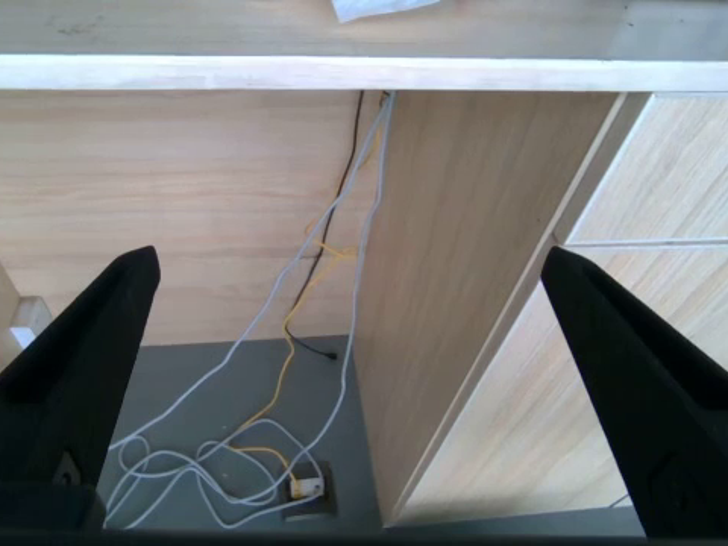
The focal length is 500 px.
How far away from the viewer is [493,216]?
1.719ft

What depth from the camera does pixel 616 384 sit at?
0.106 meters

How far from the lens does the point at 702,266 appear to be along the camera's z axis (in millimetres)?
379

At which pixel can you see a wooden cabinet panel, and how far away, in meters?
(169, 197), 0.905 meters

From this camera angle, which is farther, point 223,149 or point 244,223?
point 244,223

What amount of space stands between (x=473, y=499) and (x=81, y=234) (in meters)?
0.848

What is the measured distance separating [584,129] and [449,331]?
1.034 feet

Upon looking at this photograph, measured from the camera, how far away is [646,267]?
0.375 meters

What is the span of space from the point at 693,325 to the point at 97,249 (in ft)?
3.134

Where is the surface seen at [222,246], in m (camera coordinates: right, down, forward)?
(-0.285, -0.051, 1.008)

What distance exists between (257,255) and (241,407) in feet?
1.182

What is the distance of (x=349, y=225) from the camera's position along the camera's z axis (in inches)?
39.51

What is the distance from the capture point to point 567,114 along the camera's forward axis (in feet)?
1.326

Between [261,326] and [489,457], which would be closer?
[489,457]

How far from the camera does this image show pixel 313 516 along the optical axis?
1.012 metres

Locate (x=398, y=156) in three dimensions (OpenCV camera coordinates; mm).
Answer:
(53, -179, 805)

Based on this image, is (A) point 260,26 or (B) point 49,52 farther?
(A) point 260,26

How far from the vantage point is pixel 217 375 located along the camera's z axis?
3.866 ft
